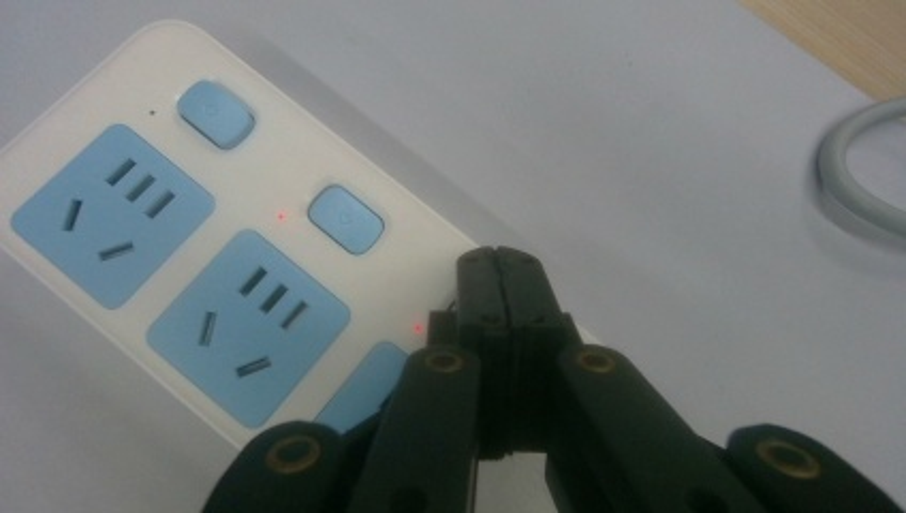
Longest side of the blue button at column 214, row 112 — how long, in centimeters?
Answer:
1.9 cm
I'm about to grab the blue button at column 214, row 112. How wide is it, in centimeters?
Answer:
1.2 cm
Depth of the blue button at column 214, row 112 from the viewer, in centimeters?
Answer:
11.5 cm
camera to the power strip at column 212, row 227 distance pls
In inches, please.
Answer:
4.3 in
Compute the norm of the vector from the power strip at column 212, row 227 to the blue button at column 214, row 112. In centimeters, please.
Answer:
3.0 cm
